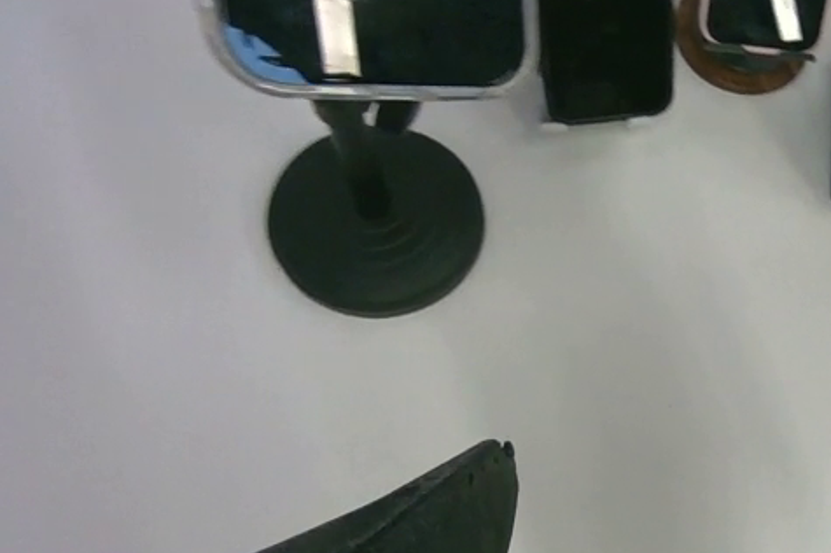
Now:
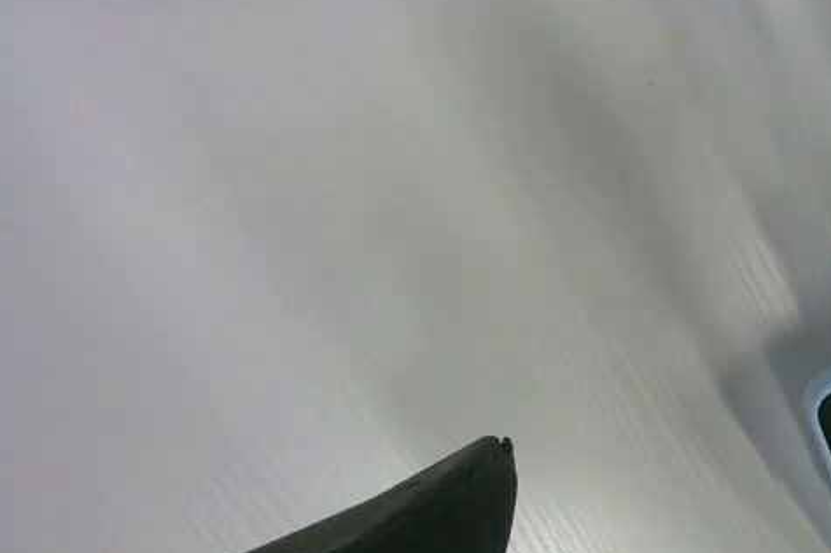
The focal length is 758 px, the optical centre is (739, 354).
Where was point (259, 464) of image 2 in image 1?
out of view
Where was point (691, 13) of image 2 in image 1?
[704, 359]
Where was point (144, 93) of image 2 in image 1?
[337, 391]
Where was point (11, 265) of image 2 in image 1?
[224, 496]
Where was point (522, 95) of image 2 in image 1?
[579, 407]
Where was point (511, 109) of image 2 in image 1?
[570, 416]
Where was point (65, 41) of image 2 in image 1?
[302, 358]
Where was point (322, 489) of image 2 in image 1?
out of view
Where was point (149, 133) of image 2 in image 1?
[333, 416]
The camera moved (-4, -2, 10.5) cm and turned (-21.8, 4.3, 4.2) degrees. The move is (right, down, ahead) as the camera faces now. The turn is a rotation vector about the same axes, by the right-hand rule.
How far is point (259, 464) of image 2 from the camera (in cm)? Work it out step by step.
Match in image 1: out of view, so can't triangulate
Depth by eye ≈ 27.4 cm
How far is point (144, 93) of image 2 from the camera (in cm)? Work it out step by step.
Match in image 1: (337, 391)
Lens distortion: too large to triangulate
Depth by eye ≈ 25.5 cm
